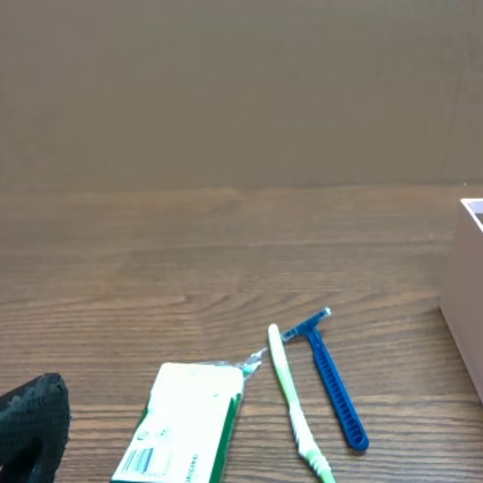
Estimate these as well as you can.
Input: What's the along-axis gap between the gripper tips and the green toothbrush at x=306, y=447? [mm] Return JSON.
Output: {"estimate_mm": 107}
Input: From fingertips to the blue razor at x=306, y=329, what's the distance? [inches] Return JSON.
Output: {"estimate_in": 10.1}
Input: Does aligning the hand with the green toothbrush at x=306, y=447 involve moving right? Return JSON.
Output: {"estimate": true}
